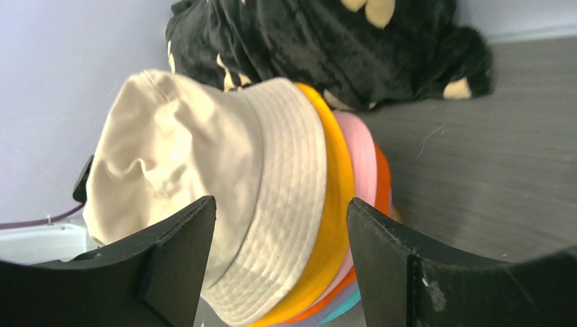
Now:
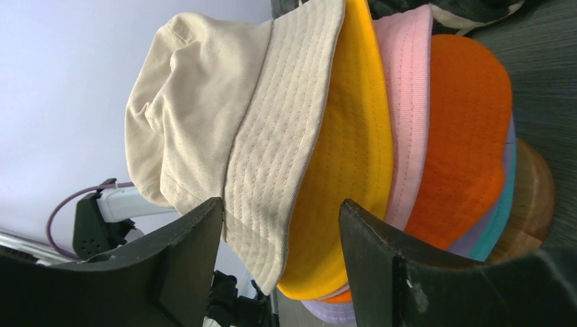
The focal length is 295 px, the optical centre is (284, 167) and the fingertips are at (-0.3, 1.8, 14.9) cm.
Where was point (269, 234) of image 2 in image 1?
[279, 277]
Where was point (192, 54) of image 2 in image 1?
[187, 118]
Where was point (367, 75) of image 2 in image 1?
[340, 163]
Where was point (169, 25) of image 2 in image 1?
[150, 78]
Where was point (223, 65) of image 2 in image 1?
[230, 140]
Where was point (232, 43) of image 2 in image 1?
[238, 123]
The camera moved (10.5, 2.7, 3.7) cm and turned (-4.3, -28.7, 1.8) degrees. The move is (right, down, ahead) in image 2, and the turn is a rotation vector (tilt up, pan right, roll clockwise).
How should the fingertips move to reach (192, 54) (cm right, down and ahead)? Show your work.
In image 1: (187, 118)
Lens distortion: small
With the camera's turn undone = (187, 118) rotated by (4.3, 28.7, -1.8) degrees = (337, 97)
Shift in x = 337 - 192 = 145 px
Pixels from centre = 337 - 284 = 53 px
Depth = (focal length * move right - pixels from centre * move ahead) / shift = (295 * 10.5 - 53 * 3.7) / 145 = (3097.5 - 196.1) / 145 = 2901.4 / 145 = 20.0 cm
Right of the camera = (x - centre x) * depth / focal length = (192 - 284) * 20.0 / 295 = -6.2 cm
Down from the camera = (y - centre y) * depth / focal length = (54 - 167) * 20.0 / 295 = -7.7 cm
Offset = (right, down, depth) - fingertips = (-6.2, -7.7, 20.0) - (-0.3, 1.8, 14.9) = (-5.9, -9.5, 5.1) cm
Between the fingers? no
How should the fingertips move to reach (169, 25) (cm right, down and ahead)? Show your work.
In image 1: (150, 78)
Lens distortion: small
With the camera's turn undone = (150, 78) rotated by (4.3, 28.7, -1.8) degrees = (302, 64)
Shift in x = 302 - 169 = 133 px
Pixels from centre = 302 - 284 = 18 px
Depth = (focal length * move right - pixels from centre * move ahead) / shift = (295 * 10.5 - 18 * 3.7) / 133 = (3097.5 - 66.6) / 133 = 3030.9 / 133 = 22.8 cm
Right of the camera = (x - centre x) * depth / focal length = (169 - 284) * 22.8 / 295 = -8.9 cm
Down from the camera = (y - centre y) * depth / focal length = (25 - 167) * 22.8 / 295 = -11.0 cm
Offset = (right, down, depth) - fingertips = (-8.9, -11.0, 22.8) - (-0.3, 1.8, 14.9) = (-8.6, -12.8, 7.9) cm
Between the fingers? no
